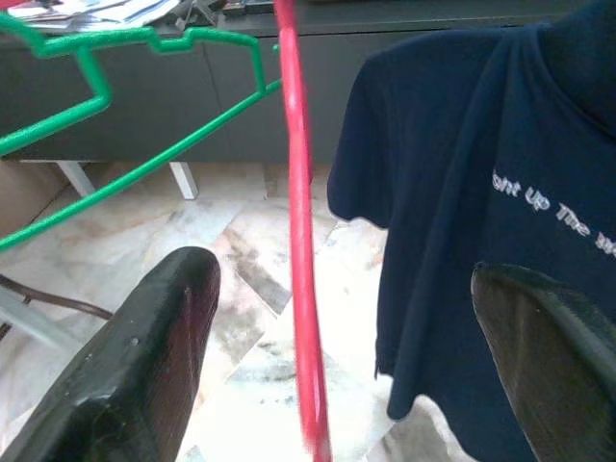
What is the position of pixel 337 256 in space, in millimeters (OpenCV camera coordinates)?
(75, 78, 1093)

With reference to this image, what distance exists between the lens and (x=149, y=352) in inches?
2.40

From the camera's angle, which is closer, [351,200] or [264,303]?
[351,200]

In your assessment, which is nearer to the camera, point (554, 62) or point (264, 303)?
point (554, 62)

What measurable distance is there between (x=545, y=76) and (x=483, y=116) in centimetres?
5.6

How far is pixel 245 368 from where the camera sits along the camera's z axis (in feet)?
2.909

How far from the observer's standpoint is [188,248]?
0.091m

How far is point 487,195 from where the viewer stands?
12.72 inches

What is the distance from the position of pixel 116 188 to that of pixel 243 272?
2.822 ft

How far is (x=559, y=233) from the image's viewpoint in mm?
287

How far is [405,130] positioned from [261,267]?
805 millimetres

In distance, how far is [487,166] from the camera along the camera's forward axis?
31.0 centimetres

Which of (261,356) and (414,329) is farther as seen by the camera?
(261,356)

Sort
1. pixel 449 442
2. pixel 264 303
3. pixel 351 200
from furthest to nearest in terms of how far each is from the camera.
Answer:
1. pixel 264 303
2. pixel 449 442
3. pixel 351 200

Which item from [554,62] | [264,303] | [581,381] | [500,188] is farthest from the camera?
[264,303]

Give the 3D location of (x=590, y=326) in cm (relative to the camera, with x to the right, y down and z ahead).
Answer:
(4.7, 1.7, 6.5)

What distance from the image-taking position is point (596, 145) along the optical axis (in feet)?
0.756

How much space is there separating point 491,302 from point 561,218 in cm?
23.5

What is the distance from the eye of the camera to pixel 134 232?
124.1cm

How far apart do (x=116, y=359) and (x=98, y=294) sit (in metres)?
1.174

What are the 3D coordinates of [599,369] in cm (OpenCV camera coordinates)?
(4.5, 2.2, 6.1)

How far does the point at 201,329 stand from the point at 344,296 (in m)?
0.930

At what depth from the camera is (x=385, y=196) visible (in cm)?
43.1
